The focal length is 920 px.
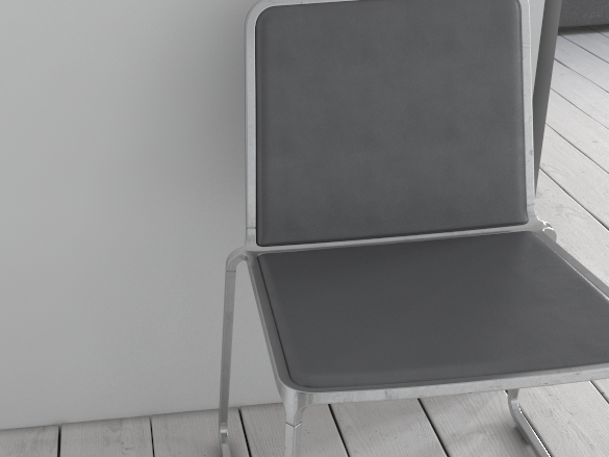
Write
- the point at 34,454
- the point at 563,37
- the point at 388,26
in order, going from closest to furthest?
the point at 388,26 → the point at 34,454 → the point at 563,37

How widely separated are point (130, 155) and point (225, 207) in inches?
7.4

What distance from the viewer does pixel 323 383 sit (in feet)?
3.49

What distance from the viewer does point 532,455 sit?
5.45ft

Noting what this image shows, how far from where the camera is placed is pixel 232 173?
1.57 metres

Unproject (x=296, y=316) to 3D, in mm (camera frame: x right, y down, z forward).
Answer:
(-11, 116, 1205)

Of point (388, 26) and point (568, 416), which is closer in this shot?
point (388, 26)

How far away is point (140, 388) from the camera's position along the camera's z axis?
1.72 m

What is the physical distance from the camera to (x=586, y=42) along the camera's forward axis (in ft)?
13.6

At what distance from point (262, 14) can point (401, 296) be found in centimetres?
45

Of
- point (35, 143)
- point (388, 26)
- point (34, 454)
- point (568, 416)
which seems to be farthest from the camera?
point (568, 416)

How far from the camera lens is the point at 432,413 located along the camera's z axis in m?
1.76

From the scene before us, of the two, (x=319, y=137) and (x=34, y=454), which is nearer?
(x=319, y=137)

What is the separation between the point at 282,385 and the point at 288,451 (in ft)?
0.28

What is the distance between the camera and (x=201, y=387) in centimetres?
174

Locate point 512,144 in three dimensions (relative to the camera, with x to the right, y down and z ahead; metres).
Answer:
(0.31, -0.13, 1.45)

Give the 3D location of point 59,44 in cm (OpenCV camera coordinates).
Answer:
(-38, -29, 142)

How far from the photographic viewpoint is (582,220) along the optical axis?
2541 mm

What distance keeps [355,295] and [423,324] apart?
0.11 meters

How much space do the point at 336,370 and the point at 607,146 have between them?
2187mm

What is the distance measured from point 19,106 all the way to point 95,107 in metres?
0.12

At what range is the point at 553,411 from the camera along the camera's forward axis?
5.83ft
